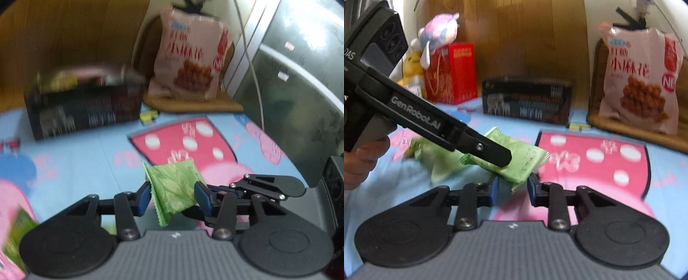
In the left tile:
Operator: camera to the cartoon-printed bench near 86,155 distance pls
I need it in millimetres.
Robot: Approximately 205 millimetres.
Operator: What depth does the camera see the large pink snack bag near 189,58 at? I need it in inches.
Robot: The depth is 13.3 inches.
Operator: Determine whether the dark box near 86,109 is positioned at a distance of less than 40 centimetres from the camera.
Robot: yes
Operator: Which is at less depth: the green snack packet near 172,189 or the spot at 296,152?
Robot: The nearer one is the green snack packet near 172,189.
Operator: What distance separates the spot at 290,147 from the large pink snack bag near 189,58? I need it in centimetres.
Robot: Just about 46.2 centimetres.
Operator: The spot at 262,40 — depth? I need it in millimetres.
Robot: It's about 419 millimetres away.
